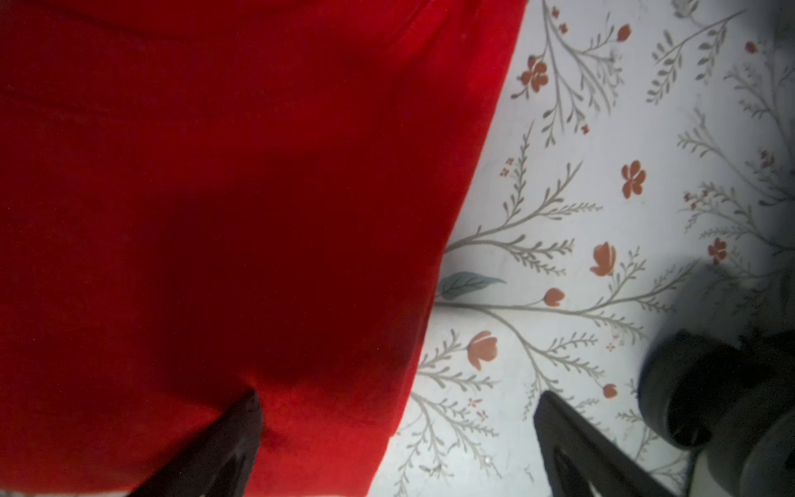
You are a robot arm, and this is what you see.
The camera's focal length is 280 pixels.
Centering the claw on the red cloth near [215, 215] means moving it 5.1 centimeters left and 6.0 centimeters up.
The distance from the camera to the red cloth near [215, 215] comes out to 8.0 centimeters.
